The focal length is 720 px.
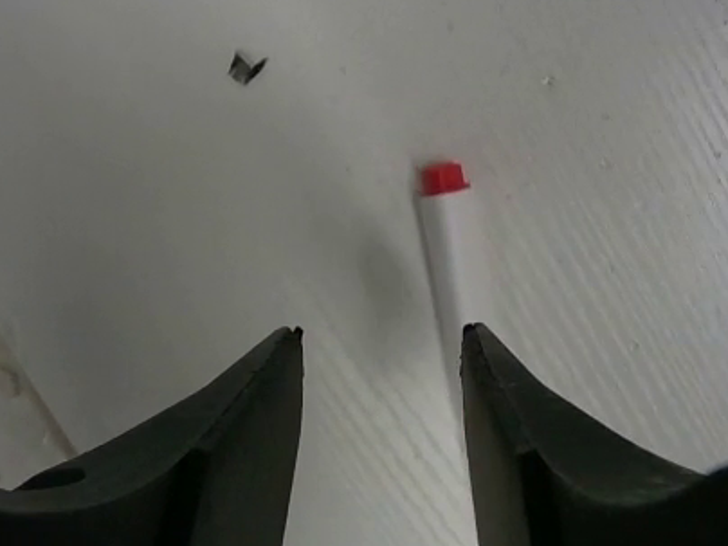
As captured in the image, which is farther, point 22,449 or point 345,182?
point 22,449

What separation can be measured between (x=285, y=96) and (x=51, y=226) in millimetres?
76

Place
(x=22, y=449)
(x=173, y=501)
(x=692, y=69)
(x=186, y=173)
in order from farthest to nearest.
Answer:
1. (x=22, y=449)
2. (x=186, y=173)
3. (x=692, y=69)
4. (x=173, y=501)

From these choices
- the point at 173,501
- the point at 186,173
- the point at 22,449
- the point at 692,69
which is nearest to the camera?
the point at 173,501

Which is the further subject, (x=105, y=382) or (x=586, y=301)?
(x=105, y=382)

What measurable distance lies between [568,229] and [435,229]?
0.03m

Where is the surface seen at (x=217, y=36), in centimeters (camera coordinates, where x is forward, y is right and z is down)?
(18.3, -3.8, -6.1)

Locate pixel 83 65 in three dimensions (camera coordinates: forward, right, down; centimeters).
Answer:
(19.1, -7.4, -5.5)

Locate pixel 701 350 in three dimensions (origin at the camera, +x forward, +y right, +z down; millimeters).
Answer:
(175, 85, 20)

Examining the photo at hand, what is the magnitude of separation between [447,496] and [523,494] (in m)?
0.13

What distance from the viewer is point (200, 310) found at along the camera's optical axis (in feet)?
0.65

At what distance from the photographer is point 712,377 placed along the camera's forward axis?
6.93 inches

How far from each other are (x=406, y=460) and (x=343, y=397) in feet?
0.08

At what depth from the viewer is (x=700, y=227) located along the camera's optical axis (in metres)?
0.17

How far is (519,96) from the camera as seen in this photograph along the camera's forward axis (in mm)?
172

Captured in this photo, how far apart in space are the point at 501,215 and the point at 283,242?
5.7 centimetres

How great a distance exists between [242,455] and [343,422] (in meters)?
0.10

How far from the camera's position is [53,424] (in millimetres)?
212

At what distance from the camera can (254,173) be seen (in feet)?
0.62

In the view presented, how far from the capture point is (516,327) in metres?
0.18

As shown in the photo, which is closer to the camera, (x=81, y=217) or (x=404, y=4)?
(x=404, y=4)

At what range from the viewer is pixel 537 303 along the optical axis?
0.18 m

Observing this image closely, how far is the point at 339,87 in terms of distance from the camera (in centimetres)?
18.0
